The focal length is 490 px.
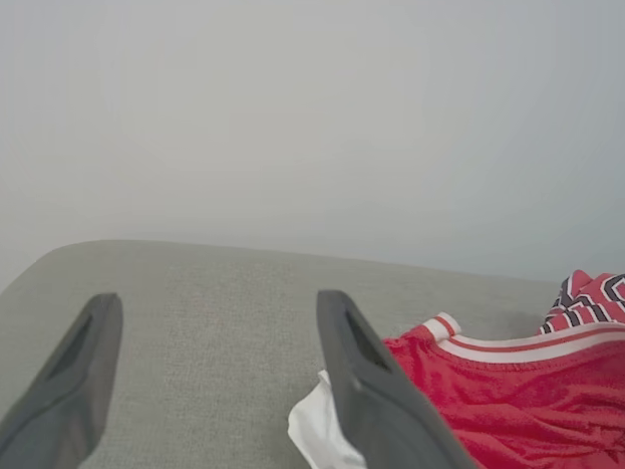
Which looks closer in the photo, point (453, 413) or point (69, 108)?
point (453, 413)

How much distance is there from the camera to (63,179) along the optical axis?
66.5 cm

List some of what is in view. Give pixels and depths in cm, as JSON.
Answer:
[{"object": "red jersey", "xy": [569, 419], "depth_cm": 31.2}]

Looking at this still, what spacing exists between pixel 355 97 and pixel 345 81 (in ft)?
0.080

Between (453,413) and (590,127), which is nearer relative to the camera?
(453,413)

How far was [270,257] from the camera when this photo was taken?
50.8 cm

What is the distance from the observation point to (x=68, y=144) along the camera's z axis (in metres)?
0.640

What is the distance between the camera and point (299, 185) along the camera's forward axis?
694 mm

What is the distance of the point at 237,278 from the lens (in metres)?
0.469

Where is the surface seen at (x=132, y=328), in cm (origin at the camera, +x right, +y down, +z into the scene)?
(-14.8, 7.9, 39.2)

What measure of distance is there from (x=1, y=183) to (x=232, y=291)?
0.456 meters

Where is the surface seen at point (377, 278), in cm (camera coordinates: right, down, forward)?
(6.0, 4.3, 49.3)

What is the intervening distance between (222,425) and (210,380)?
41mm

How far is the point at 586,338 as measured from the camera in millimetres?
331

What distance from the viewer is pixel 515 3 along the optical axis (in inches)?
23.84

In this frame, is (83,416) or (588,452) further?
(588,452)

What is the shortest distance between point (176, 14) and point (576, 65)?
1.610 feet

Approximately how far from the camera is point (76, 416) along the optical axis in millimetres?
70
